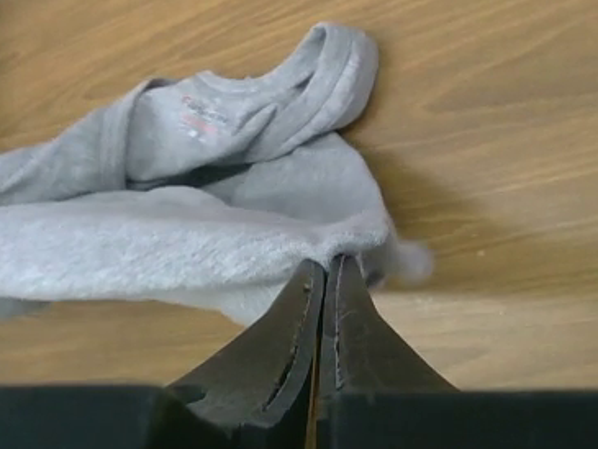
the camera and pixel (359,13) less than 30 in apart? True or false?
True.
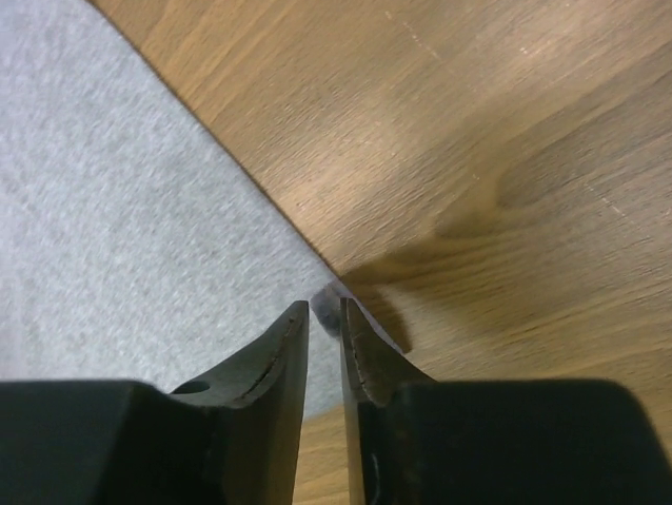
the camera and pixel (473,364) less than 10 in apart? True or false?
True.
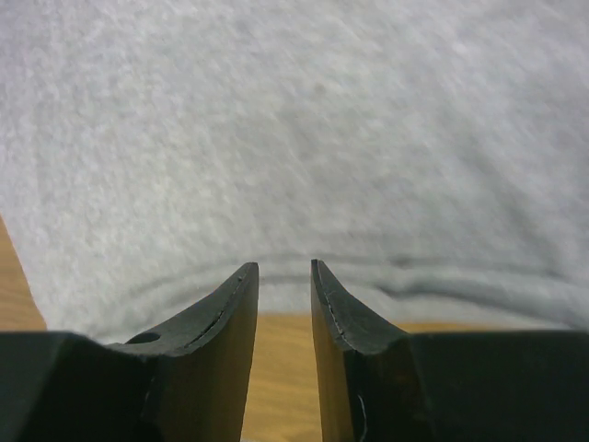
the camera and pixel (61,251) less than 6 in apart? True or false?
False.
